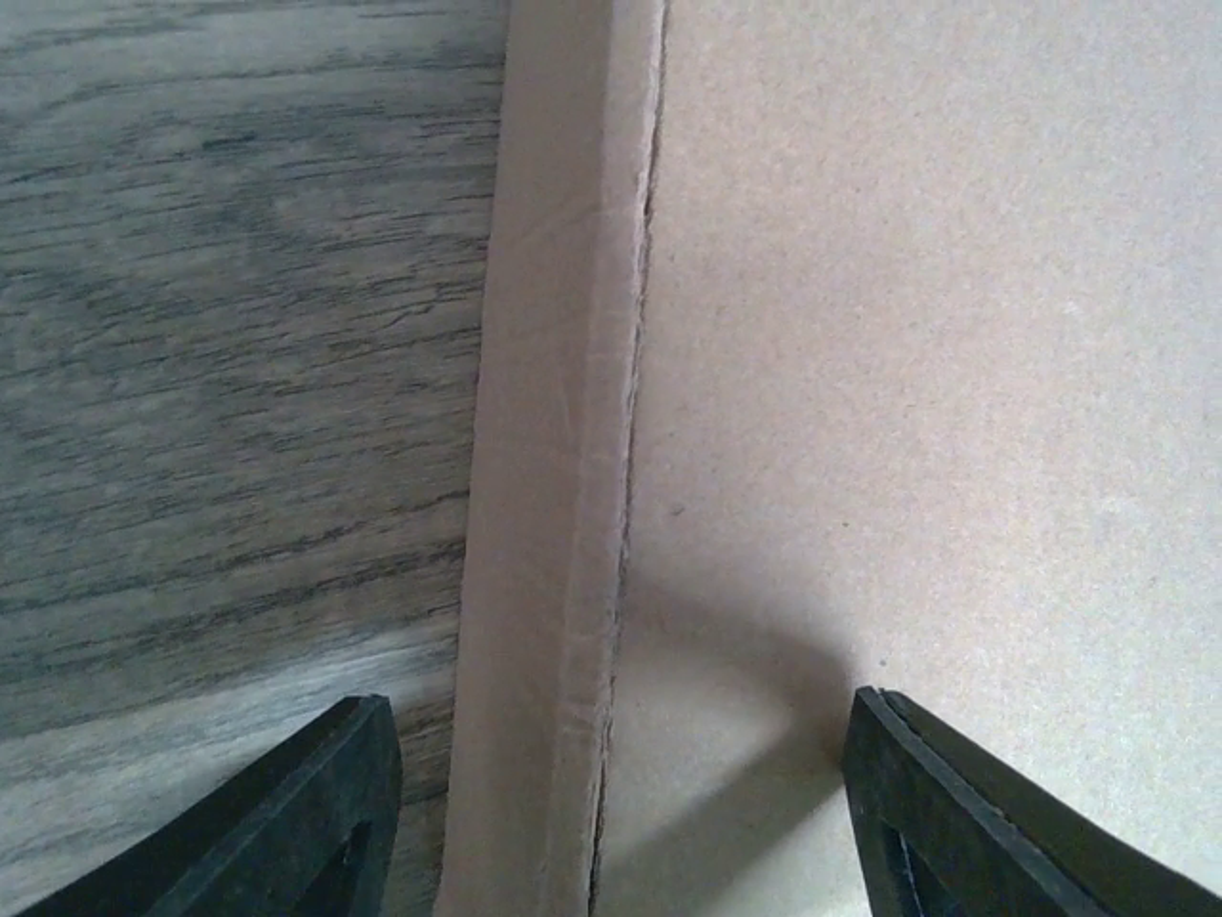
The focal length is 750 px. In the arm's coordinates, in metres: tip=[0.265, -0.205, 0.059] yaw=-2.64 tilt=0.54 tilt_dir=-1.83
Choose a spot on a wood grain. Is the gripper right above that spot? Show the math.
Wood grain: pixel (249, 186)
Going straight down, the gripper lands at: (623, 737)
Gap right in the picture: about -0.044 m
Gap up in the picture: about 0.080 m
Picture right, in the arm's axes = (cos(yaw), sin(yaw)) = (cos(-2.64), sin(-2.64)) = (-0.877, -0.481)
Picture up, in the arm's axes = (-sin(yaw), cos(yaw)) = (0.481, -0.877)
Move = gap right * picture right + gap up * picture up = -0.044 * (-0.877, -0.481) + 0.080 * (0.481, -0.877) = (0.077, -0.049) m
New position = tip + move = (0.265, -0.205) + (0.077, -0.049) = (0.342, -0.254) m
Length of the move = sqrt(0.077^2 + (-0.049)^2) = 0.091 m
Lined up (within 0.02 m)? 0.091 >= 0.02, so no
